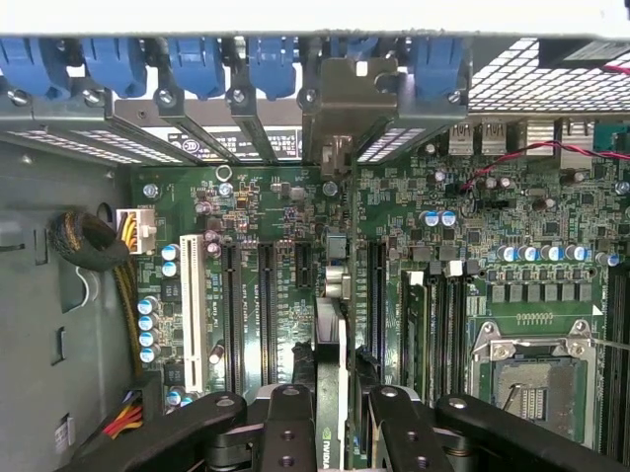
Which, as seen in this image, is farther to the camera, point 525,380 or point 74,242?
point 525,380

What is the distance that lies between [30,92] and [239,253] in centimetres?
13.1

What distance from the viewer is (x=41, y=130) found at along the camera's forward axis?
11.9 centimetres

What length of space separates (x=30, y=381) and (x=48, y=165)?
0.08 metres

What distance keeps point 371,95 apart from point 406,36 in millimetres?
40

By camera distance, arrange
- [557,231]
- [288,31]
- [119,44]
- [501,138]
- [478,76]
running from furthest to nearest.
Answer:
[557,231] > [501,138] > [478,76] > [119,44] > [288,31]

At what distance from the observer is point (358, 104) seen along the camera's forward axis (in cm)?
11.2

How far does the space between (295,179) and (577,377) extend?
0.20 metres

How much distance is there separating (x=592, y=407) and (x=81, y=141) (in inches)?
11.79

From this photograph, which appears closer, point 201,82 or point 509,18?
point 509,18

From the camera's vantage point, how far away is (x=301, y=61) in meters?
0.11

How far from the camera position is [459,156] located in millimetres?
217

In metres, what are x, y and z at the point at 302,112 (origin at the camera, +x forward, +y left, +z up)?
(0.115, 0.004, 0.037)

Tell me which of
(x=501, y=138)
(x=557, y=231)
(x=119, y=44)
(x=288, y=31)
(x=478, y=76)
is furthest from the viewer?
(x=557, y=231)

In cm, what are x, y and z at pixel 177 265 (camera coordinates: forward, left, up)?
(21.4, 7.6, -1.6)

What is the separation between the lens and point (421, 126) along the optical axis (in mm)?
123

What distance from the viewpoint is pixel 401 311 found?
0.733ft

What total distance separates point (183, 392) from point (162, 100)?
0.17 meters

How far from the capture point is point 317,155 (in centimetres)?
19.3

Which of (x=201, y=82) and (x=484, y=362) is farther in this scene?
(x=484, y=362)

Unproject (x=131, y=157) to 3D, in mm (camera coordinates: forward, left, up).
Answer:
(180, 85, 37)

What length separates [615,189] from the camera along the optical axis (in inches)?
8.83

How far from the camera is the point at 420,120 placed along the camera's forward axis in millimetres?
116
